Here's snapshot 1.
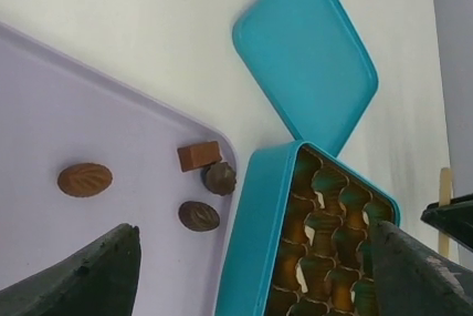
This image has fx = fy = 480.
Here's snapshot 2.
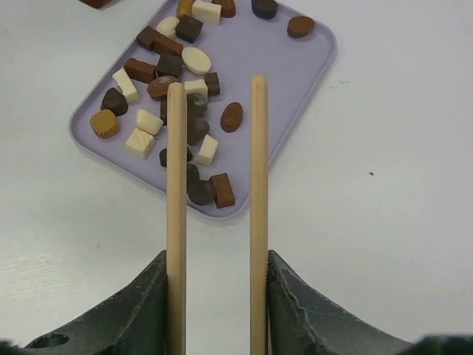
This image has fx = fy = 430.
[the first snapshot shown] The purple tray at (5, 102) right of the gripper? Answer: no
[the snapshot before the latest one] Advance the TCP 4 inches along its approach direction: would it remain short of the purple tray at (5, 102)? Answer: yes
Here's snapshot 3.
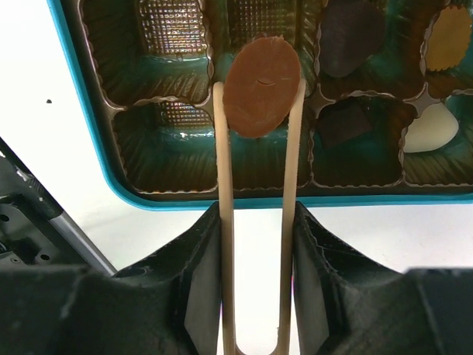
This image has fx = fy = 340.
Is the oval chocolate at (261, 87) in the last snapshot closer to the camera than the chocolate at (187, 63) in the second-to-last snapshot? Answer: yes
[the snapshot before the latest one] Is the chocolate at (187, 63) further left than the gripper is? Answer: yes
